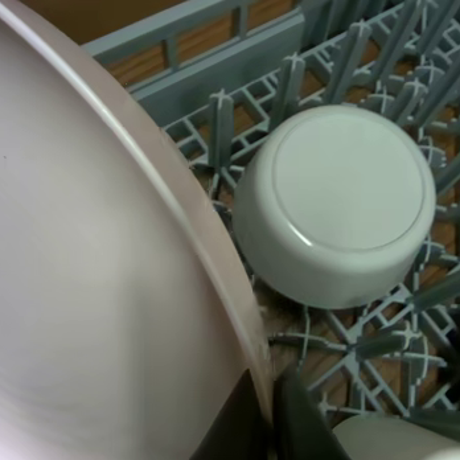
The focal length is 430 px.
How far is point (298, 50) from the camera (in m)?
0.33
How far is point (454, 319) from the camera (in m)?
0.29
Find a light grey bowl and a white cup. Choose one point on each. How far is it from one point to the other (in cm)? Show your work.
Light grey bowl: pixel (336, 202), depth ≈ 21.8 cm
White cup: pixel (406, 455), depth ≈ 17.2 cm
Difference across the image ≈ 10.8 cm
Depth difference = 21.8 − 17.2 = 4.6 cm
Straight-line distance = √(difference across the image² + depth difference²) = √(10.8² + 4.6²) = 11.7 cm
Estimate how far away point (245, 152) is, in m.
0.31
